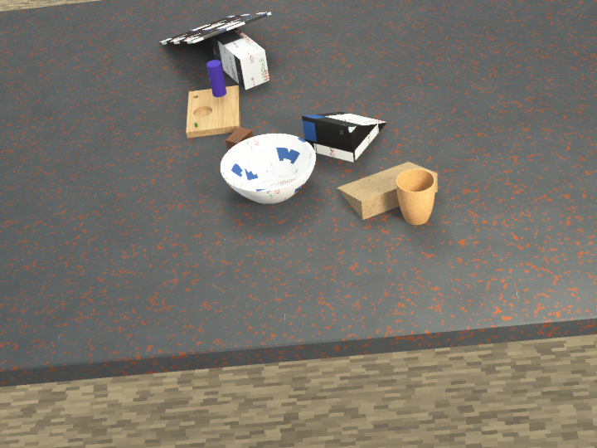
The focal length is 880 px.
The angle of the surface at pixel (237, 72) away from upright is 0 degrees.
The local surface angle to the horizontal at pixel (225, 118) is 0 degrees.
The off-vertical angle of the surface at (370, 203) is 1 degree.
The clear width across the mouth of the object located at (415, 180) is 0.04 m.
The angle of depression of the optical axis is 40 degrees.
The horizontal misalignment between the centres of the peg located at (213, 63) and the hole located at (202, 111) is 0.05 m.
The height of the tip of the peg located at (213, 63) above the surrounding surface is 0.05 m.
